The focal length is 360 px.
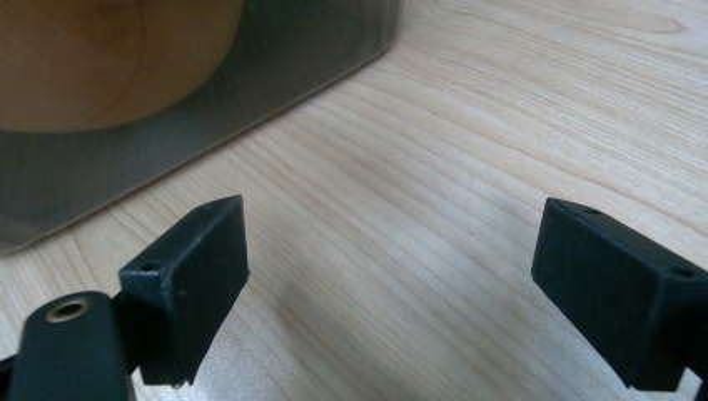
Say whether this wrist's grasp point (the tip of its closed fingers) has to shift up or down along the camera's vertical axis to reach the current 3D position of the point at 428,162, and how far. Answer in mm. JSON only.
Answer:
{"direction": "up", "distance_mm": 20}

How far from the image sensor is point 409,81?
0.16 m

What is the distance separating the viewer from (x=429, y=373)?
0.329ft

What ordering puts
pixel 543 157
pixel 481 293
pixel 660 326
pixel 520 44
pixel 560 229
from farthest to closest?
pixel 520 44 > pixel 543 157 > pixel 481 293 > pixel 560 229 > pixel 660 326

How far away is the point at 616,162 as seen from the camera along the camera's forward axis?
0.13 metres

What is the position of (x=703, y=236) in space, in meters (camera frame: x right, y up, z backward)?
(0.109, -0.011, -0.113)

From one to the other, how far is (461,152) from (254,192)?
7.8 cm

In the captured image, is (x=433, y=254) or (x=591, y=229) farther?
(x=433, y=254)

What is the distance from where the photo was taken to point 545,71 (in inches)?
6.01

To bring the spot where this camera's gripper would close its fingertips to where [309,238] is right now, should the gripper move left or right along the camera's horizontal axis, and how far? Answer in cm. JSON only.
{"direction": "left", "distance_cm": 2.4}

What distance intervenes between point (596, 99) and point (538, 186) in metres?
0.05

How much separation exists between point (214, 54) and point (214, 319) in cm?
8.2

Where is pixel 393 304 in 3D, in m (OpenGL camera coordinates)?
(0.012, -0.032, -0.110)

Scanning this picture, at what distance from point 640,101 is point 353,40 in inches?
4.53

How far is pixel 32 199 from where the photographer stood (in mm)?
114

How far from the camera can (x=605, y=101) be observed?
0.466ft

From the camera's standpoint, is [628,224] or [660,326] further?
[628,224]

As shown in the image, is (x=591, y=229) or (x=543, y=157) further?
(x=543, y=157)

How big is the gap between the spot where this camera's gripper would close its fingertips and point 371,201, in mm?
17

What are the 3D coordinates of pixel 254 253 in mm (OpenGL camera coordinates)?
(-33, -18, -123)

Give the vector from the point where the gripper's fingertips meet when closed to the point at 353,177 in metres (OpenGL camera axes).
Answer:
(-0.009, 0.015, -0.022)

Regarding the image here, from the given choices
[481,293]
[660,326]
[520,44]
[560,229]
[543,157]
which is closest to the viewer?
[660,326]

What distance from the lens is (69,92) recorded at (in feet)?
0.32

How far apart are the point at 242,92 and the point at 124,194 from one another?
0.193 ft

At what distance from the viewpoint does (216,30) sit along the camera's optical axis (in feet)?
0.36

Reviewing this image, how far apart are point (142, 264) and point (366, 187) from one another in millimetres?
82

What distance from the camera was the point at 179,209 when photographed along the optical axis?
5.25 inches
